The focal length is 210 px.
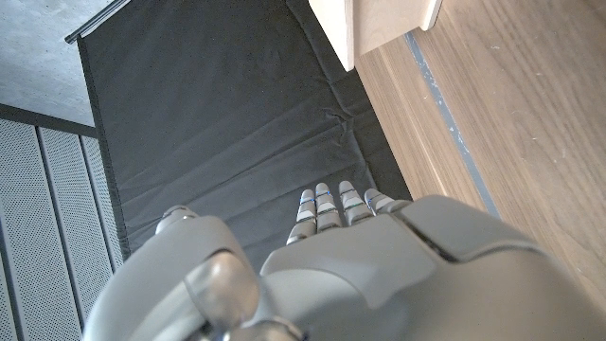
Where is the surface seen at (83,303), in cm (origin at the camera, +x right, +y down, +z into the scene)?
(-106.1, 57.8, 104.2)

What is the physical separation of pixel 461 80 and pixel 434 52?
0.051m

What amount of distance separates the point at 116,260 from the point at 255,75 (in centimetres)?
135.2

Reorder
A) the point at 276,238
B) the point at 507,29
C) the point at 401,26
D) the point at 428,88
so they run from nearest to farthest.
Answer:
the point at 507,29 → the point at 401,26 → the point at 428,88 → the point at 276,238

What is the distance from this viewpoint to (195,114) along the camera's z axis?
25.72 inches

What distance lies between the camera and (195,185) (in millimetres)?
630

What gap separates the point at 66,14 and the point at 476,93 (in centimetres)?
130.5

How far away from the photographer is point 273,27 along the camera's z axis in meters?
0.630

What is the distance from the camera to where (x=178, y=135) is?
2.159 feet

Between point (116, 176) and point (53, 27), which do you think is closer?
point (116, 176)

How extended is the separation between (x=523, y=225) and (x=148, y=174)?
0.846 m

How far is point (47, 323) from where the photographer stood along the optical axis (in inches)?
36.04

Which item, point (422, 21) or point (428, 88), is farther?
point (428, 88)

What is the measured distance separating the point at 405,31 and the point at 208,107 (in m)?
0.567

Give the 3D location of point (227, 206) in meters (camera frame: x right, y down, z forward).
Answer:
(-0.203, 0.079, 0.605)

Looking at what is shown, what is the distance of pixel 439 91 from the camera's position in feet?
0.933

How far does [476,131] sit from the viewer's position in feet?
0.815

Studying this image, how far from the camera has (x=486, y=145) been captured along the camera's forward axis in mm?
243

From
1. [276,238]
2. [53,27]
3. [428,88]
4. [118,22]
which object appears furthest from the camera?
[53,27]

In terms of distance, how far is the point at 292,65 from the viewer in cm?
60.7

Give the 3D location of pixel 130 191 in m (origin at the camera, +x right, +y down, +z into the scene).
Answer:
(-0.538, 0.046, 0.674)

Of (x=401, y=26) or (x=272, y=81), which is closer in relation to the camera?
(x=401, y=26)

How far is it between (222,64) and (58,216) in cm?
118.6
